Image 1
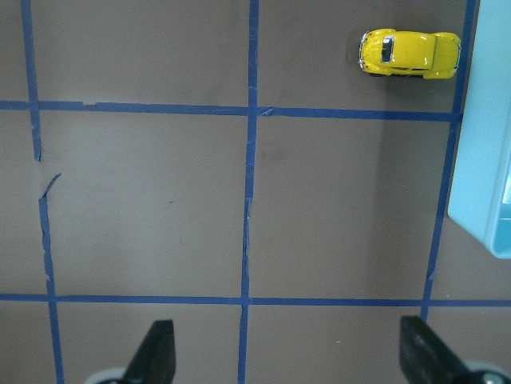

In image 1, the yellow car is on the right.
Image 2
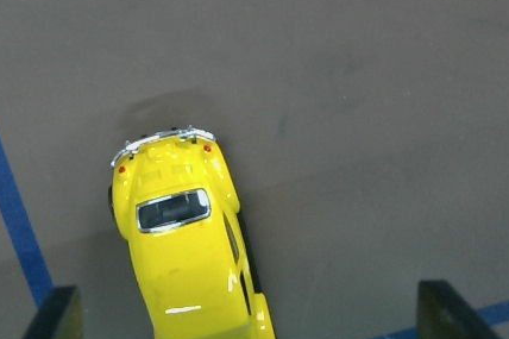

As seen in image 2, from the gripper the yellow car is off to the left.
